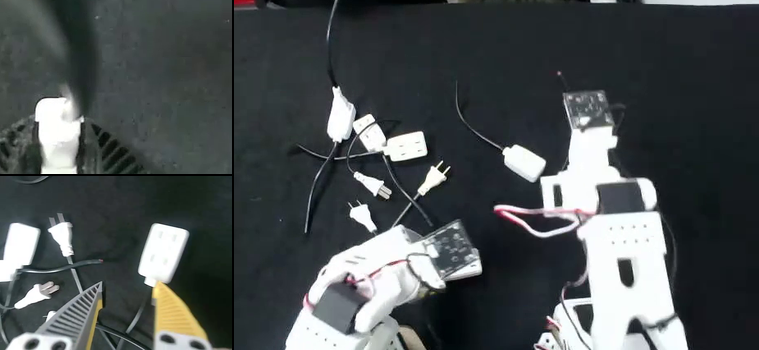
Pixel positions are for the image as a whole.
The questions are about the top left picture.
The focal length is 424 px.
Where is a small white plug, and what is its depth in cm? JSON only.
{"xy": [60, 142], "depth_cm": 12.4}
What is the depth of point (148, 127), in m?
0.212
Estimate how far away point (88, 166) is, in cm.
11.6
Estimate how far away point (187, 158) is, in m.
0.212
